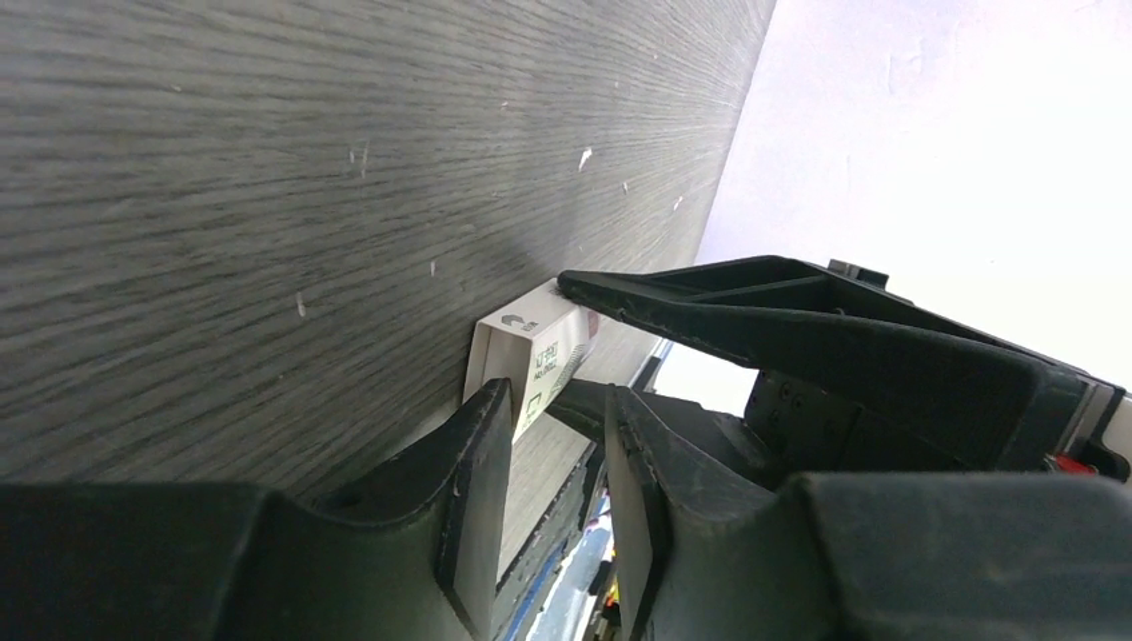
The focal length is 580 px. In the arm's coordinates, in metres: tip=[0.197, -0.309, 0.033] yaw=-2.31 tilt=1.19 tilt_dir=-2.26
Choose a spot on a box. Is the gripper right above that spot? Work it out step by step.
Box: at (531, 339)
Going straight down, the gripper lands at: (534, 386)
Error right in the picture ≈ 0.002 m
Error up in the picture ≈ 0.017 m
Picture right, in the arm's axes = (cos(yaw), sin(yaw)) = (cos(-2.31), sin(-2.31)) = (-0.674, -0.739)
Picture up, in the arm's axes = (-sin(yaw), cos(yaw)) = (0.739, -0.674)
Move = error right × picture right + error up × picture up = 0.002 × (-0.674, -0.739) + 0.017 × (0.739, -0.674) = (0.011, -0.013) m
Goal = tip + move = (0.197, -0.309) + (0.011, -0.013) = (0.208, -0.322) m
Length of the move = √(0.011² + (-0.013)²) = 0.017 m
Lined up (within 0.02 m)? 0.017 < 0.02, so yes
